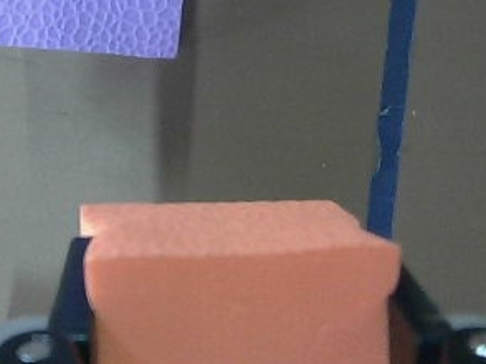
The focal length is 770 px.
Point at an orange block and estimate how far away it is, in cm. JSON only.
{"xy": [242, 311], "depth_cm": 13.1}
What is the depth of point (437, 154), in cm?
30.1
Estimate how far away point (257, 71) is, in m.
0.296
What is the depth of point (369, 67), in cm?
29.7
